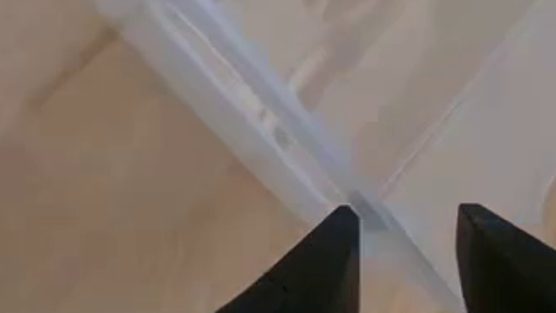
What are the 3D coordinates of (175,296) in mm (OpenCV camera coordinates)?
(-28, 39, 161)

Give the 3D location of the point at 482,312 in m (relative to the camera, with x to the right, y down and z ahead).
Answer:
(0.033, 0.025, 0.086)

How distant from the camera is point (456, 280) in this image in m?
0.195

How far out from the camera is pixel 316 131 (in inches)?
6.89

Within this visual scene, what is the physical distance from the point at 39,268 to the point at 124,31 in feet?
0.215

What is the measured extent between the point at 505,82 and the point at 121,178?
5.65 inches

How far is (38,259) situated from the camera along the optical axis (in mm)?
149

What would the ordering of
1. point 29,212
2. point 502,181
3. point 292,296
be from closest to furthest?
1. point 292,296
2. point 29,212
3. point 502,181

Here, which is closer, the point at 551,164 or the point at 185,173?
the point at 185,173

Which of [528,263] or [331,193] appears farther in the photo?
[331,193]

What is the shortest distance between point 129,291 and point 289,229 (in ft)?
0.159

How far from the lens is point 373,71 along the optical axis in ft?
0.598

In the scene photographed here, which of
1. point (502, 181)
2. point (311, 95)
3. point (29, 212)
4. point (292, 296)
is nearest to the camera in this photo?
point (292, 296)

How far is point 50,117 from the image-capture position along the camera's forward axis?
14.9cm

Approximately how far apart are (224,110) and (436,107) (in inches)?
3.04

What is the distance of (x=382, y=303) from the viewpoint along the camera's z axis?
18.4 cm

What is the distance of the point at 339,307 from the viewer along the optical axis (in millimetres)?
70

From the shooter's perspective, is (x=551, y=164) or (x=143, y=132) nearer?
(x=143, y=132)

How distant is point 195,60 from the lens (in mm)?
161

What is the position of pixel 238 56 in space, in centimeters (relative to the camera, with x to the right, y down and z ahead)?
(-1.1, -3.0, 16.6)

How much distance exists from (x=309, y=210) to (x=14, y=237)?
3.16 inches

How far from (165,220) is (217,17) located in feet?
0.199

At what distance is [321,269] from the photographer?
0.075m
